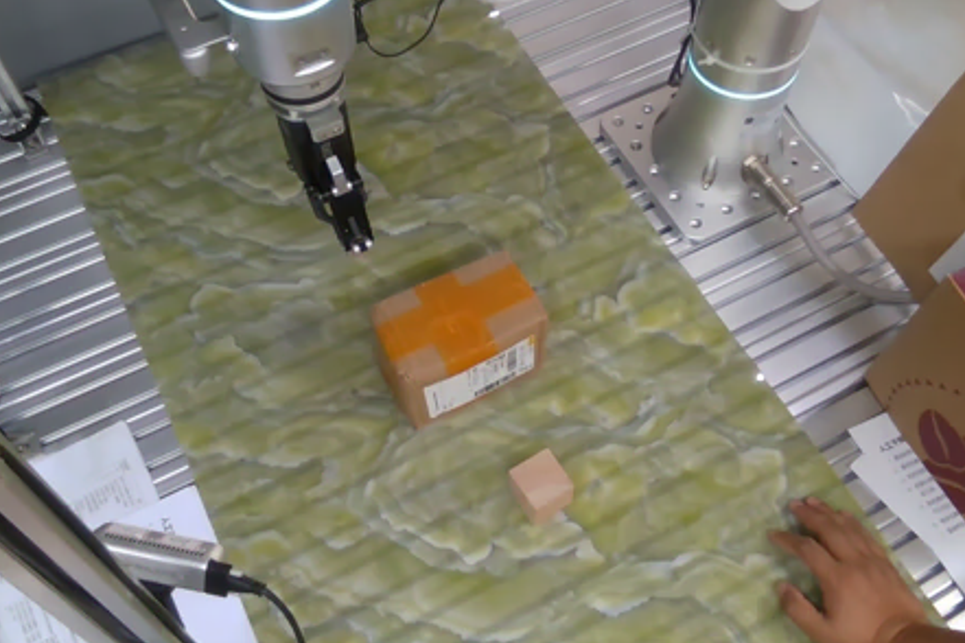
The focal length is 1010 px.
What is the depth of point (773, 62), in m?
1.070
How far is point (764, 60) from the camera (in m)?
1.065
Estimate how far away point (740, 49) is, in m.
1.058
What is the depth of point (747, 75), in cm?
108.5
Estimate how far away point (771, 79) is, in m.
1.094
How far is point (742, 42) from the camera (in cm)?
105.0
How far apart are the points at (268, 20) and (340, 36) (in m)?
0.058
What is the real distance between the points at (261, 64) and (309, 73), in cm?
3.6
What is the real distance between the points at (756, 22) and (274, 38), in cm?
52.1
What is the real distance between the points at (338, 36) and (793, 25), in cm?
50.5
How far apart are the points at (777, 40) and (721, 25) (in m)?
0.060
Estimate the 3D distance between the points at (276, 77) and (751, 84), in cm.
55.4
